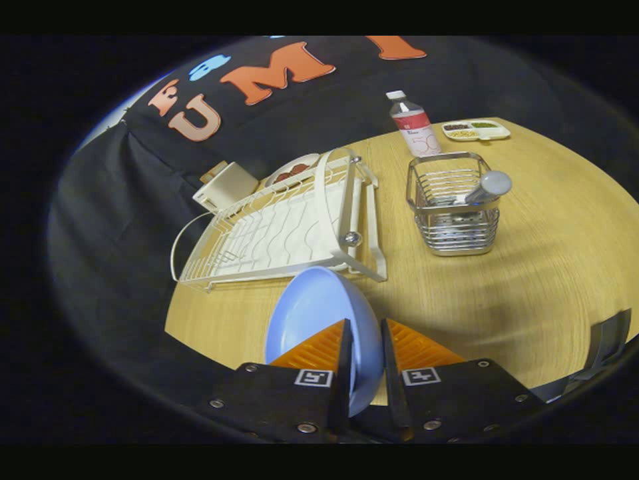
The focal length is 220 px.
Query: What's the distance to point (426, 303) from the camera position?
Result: That's 8.3 inches.
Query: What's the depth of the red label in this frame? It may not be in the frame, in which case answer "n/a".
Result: Somewhere near 11.6 inches.
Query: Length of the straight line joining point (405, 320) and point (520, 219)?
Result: Around 8.2 inches, point to point.
